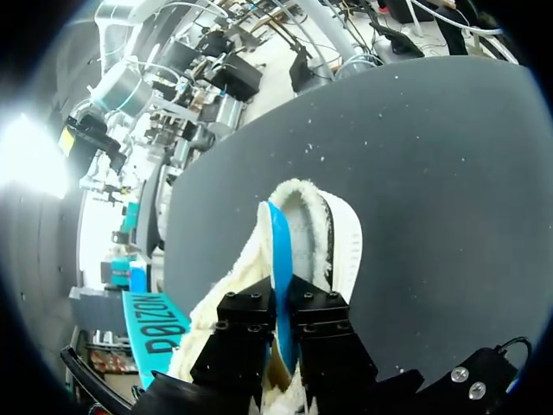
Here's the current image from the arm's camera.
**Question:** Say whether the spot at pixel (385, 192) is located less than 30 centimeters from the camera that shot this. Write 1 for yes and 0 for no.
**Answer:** 1

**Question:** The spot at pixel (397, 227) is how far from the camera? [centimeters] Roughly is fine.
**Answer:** 12 centimeters.

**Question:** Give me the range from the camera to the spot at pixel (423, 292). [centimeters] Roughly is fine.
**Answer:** 10 centimeters.

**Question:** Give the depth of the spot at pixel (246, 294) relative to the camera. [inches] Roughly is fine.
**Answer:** 4 inches.

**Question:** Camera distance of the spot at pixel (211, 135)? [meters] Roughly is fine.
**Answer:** 1.96 meters.

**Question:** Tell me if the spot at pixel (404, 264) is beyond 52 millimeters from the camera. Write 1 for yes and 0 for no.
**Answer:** 1

